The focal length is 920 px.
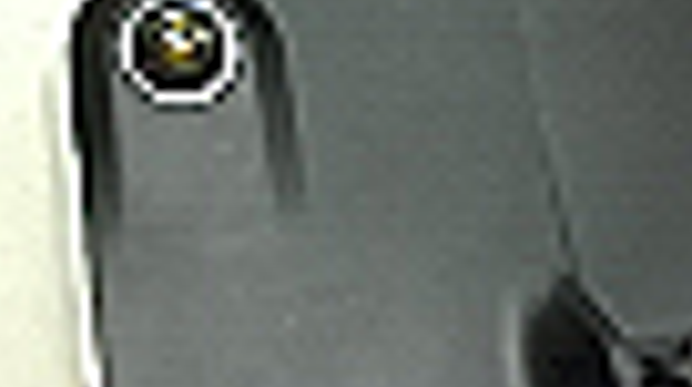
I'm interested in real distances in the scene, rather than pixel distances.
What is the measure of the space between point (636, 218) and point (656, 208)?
0.02 meters

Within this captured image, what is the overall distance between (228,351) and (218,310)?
0.064ft

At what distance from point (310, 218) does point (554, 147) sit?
0.485 feet

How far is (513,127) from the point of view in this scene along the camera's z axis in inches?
18.58

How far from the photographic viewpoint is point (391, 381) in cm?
42.5

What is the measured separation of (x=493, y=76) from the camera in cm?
48.1

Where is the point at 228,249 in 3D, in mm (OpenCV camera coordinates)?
(-53, 27, 444)

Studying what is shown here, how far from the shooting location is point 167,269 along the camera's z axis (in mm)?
440

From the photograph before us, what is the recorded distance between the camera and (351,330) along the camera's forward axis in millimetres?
433

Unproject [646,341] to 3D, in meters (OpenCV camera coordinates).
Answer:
(0.159, 0.079, 0.472)

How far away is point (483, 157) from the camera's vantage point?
465 millimetres

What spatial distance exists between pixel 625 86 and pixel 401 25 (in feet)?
0.48

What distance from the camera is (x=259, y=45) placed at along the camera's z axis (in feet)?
1.55

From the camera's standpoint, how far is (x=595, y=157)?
508mm

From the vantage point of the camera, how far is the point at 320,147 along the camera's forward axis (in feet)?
1.51

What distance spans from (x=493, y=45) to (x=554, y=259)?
12.0 centimetres

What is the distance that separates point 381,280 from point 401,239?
2.3cm

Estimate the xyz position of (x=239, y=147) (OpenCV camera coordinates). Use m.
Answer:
(-0.050, -0.022, 0.459)
